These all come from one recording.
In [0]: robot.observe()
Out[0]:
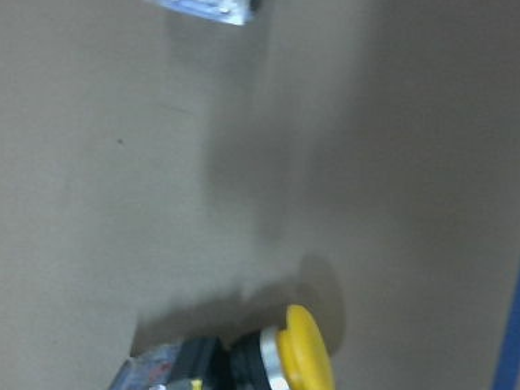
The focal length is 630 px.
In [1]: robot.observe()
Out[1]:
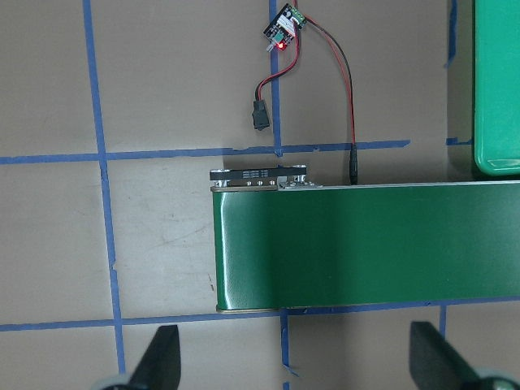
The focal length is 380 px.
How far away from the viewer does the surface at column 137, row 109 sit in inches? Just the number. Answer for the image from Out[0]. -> 9.4
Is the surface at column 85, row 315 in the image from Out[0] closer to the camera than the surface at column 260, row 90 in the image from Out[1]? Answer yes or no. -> yes
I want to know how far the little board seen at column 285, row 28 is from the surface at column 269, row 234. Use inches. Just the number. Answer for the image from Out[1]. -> 10.4
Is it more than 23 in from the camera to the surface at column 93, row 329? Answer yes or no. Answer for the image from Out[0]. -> no
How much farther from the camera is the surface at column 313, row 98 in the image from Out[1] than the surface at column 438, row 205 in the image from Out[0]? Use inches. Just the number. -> 10.9
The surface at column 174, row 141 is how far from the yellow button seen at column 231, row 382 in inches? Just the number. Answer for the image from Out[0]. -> 3.6
